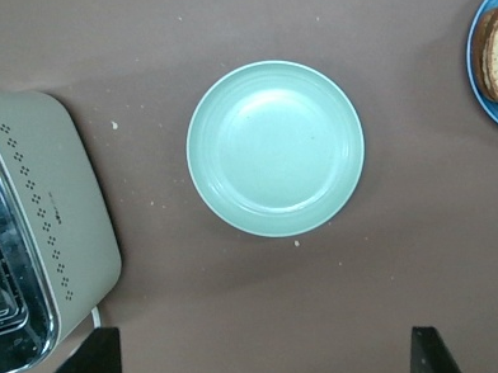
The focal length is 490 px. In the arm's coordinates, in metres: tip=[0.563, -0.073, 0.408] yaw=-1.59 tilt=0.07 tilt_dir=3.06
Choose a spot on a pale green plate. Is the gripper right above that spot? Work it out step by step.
Pale green plate: pixel (276, 145)
Spot straight below the gripper: (291, 150)
Offset right in the picture ~ -0.017 m
Offset up in the picture ~ 0.007 m
Picture right, in the arm's axes = (cos(yaw), sin(yaw)) = (cos(-1.59), sin(-1.59)) = (-0.019, -1.000)
Picture up, in the arm's axes = (-sin(yaw), cos(yaw)) = (1.000, -0.019)
Move = offset right * picture right + offset up * picture up = -0.017 * (-0.019, -1.000) + 0.007 * (1.000, -0.019) = (0.007, 0.017) m
New position = tip + move = (0.563, -0.073) + (0.007, 0.017) = (0.570, -0.056) m
Distance to move = sqrt(0.007**2 + 0.017**2) = 0.018 m
Lined up (within 0.02 m)? 0.018 < 0.02, so yes
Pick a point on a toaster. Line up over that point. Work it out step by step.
Toaster: pixel (5, 254)
Spot straight below the gripper: (291, 150)
Offset right in the picture ~ -0.233 m
Offset up in the picture ~ -0.053 m
Picture right, in the arm's axes = (cos(yaw), sin(yaw)) = (cos(-1.59), sin(-1.59)) = (-0.019, -1.000)
Picture up, in the arm's axes = (-sin(yaw), cos(yaw)) = (1.000, -0.019)
Move = offset right * picture right + offset up * picture up = -0.233 * (-0.019, -1.000) + (-0.053) * (1.000, -0.019) = (-0.049, 0.234) m
New position = tip + move = (0.563, -0.073) + (-0.049, 0.234) = (0.514, 0.161) m
Distance to move = sqrt((-0.049)**2 + 0.234**2) = 0.239 m
Lined up before the move (within 0.02 m)? 0.239 >= 0.02, so no
